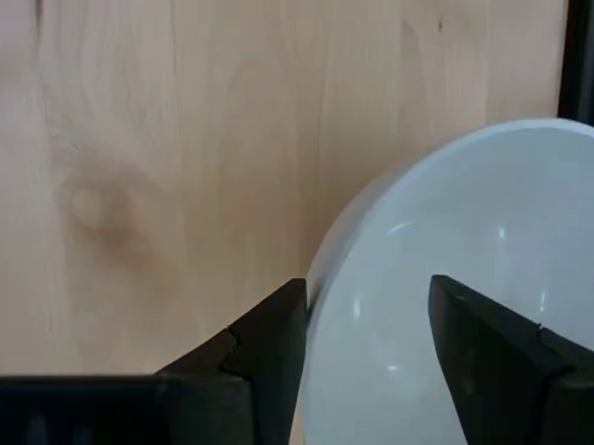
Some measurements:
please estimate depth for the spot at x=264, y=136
around 17.0cm
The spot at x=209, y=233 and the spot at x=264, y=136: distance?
around 4.7cm
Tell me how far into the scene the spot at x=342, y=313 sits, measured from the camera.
around 16.1cm
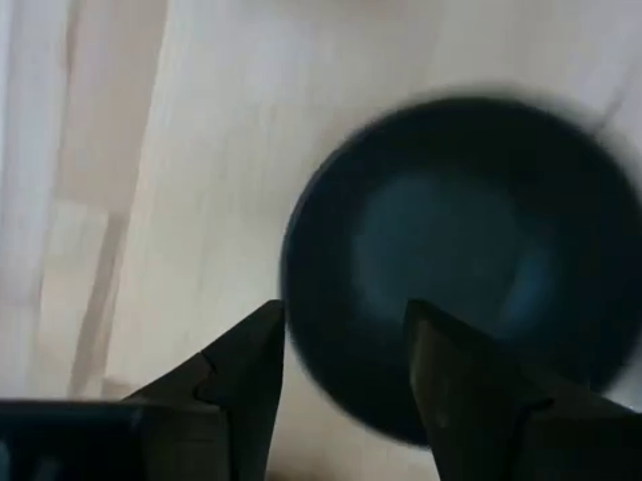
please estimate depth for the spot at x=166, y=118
around 23.7cm
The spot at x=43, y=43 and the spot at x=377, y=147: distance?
around 19.1cm
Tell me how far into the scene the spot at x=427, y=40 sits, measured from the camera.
around 22.9cm
